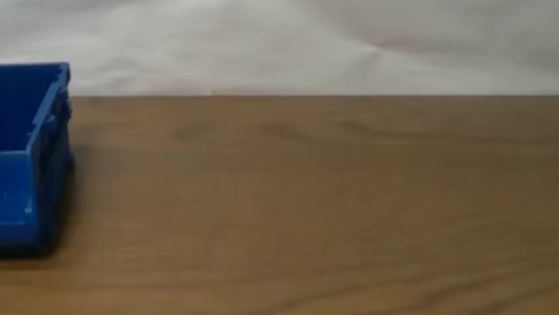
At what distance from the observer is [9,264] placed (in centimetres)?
35.6

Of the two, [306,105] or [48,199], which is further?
[306,105]

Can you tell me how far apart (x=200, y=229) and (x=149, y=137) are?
0.501 feet

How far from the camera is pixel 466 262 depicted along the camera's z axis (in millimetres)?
405

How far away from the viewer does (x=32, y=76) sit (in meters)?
0.444

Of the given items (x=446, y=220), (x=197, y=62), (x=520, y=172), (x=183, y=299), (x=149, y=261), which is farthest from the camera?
(x=197, y=62)

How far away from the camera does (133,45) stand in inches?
22.30

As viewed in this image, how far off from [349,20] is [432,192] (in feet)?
0.669

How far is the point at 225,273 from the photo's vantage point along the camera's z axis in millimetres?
371

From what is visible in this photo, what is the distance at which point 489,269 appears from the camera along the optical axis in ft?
1.310

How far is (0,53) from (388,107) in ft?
1.315

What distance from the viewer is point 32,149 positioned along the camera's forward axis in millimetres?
344

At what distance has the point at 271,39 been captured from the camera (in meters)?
0.589

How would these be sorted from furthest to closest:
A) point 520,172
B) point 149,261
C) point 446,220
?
point 520,172 > point 446,220 > point 149,261

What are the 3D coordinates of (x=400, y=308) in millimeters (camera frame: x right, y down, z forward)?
(71, 91, 358)

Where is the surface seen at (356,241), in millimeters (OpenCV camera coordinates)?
(52, 59, 416)

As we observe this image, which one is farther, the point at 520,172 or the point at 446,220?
the point at 520,172

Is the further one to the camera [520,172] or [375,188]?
[520,172]

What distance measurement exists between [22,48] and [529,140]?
1.632 ft

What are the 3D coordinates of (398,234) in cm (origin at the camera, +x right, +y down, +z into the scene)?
(8.3, 5.5, 42.7)

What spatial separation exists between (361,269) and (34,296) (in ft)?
0.685

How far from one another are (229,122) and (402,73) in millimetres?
196

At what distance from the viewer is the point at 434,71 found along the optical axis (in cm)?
63.9
